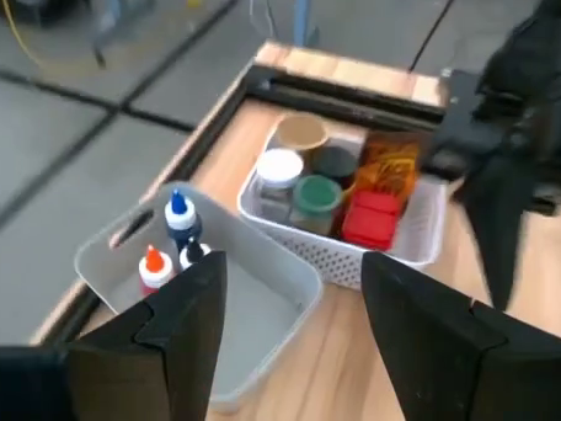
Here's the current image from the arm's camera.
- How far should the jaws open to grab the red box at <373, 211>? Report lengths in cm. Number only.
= 4.5
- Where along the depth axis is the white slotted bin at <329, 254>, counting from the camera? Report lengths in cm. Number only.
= 38.3
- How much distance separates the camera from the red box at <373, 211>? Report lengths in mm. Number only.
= 385
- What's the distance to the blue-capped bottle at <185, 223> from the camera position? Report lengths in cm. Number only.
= 36.4
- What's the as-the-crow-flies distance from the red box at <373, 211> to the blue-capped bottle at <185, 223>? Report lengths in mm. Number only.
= 179
